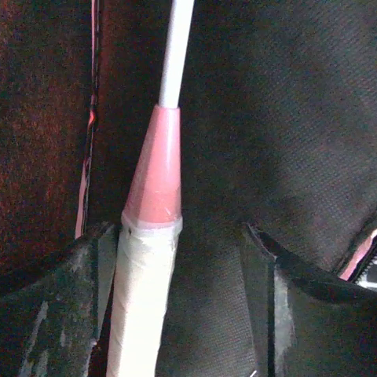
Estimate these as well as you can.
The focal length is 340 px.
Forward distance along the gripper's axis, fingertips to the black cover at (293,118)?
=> That'd be 1.4 in.
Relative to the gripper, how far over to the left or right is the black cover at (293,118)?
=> From here, 1.9 in right.
